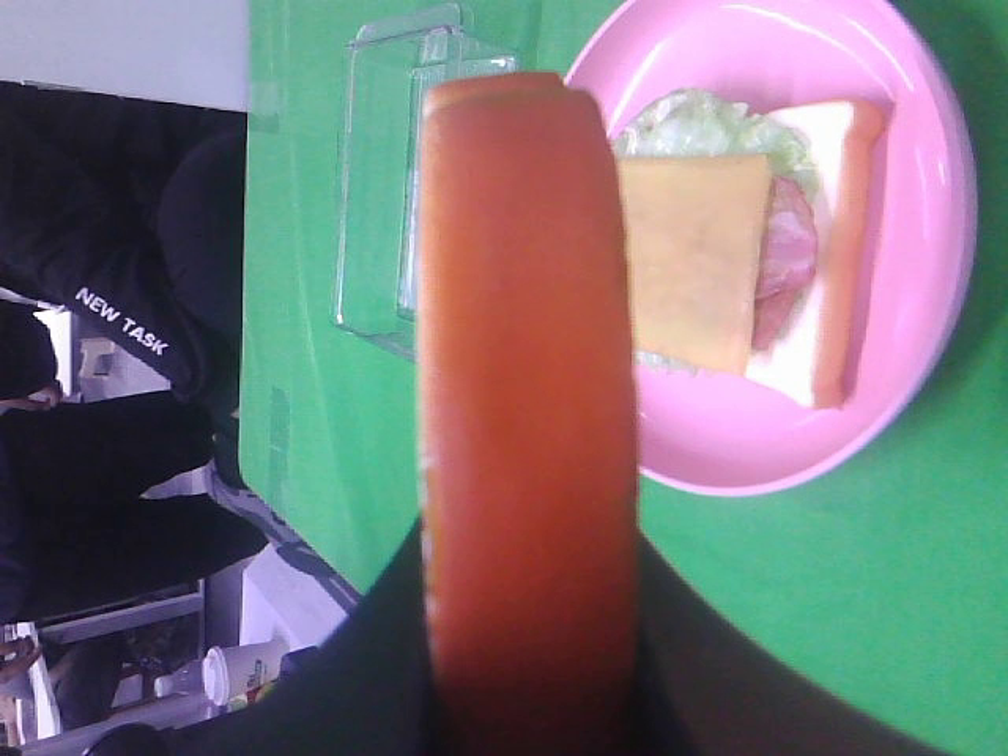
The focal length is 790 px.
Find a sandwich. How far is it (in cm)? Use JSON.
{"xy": [747, 203], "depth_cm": 29.2}
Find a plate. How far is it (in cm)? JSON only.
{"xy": [718, 433], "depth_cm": 33.2}
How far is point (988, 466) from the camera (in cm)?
26.1
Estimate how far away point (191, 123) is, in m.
1.111
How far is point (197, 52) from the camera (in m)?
0.767
